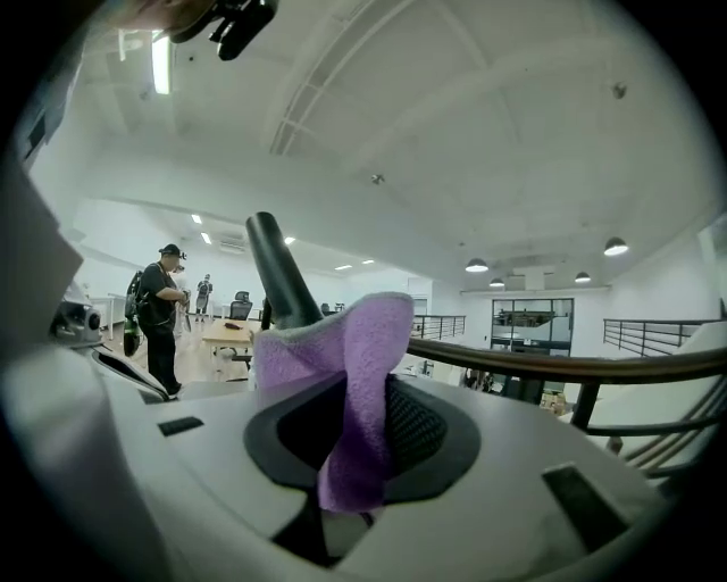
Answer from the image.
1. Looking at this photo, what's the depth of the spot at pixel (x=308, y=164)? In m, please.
Estimated at 2.394 m.
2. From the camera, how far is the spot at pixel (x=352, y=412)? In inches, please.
It's 3.7 in away.
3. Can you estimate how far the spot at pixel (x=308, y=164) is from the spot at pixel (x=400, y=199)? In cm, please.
I get 184.6 cm.
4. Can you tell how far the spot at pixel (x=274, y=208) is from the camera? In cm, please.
216.6 cm or so.
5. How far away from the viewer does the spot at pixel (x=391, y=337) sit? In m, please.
I'd say 0.100 m.
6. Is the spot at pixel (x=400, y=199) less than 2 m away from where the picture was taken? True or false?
False.
